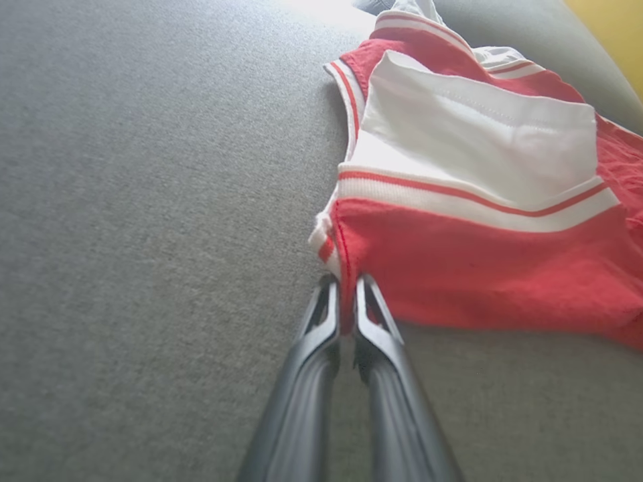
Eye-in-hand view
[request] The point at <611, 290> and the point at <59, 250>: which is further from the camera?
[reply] The point at <611, 290>.
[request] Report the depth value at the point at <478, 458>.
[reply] 10.3 cm.
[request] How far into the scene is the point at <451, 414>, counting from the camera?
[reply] 10.8 cm.
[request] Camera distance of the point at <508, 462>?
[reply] 10.4 cm.
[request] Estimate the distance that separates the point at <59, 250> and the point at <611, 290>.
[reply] 21.8 cm.
